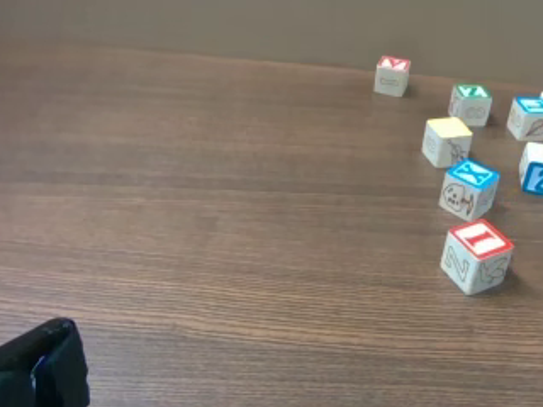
Q1. The pale cube at (477, 255): how wide? [cm] Leave out the unit.
A1. 4.7

